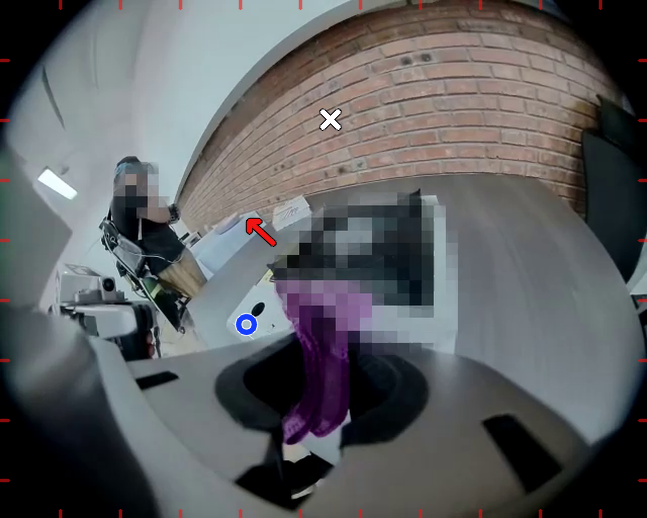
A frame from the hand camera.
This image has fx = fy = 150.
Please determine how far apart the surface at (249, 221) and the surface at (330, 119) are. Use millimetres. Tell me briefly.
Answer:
Roughly 949 mm in a straight line.
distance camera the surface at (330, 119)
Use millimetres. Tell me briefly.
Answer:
Around 526 mm.
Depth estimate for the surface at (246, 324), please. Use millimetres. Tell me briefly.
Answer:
Approximately 178 mm.
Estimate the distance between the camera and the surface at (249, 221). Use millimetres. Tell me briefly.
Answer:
Close to 1167 mm.
